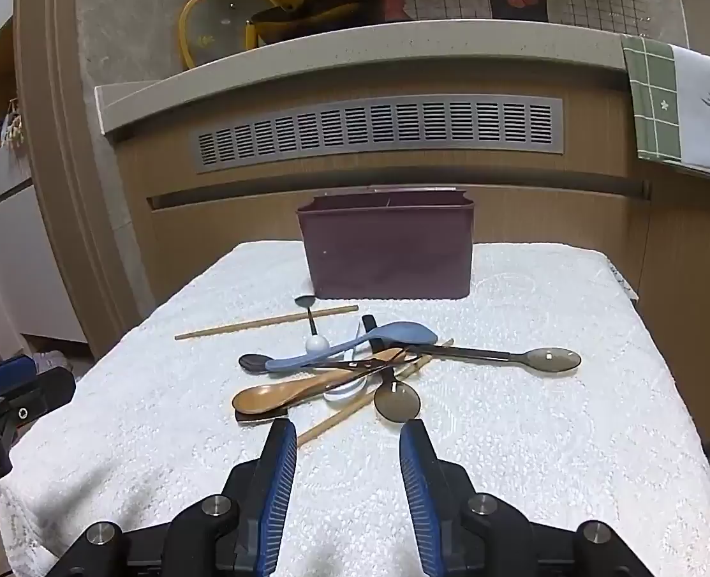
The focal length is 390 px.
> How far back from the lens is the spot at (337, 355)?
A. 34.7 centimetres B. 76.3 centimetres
A
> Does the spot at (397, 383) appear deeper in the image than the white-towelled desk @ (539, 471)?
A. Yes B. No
A
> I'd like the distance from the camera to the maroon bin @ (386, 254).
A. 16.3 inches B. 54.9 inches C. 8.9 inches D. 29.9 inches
A
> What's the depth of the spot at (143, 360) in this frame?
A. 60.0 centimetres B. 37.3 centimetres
B
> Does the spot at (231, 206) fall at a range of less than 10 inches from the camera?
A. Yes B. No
B
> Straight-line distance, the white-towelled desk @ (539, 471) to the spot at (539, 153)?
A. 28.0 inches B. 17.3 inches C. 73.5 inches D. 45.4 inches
B
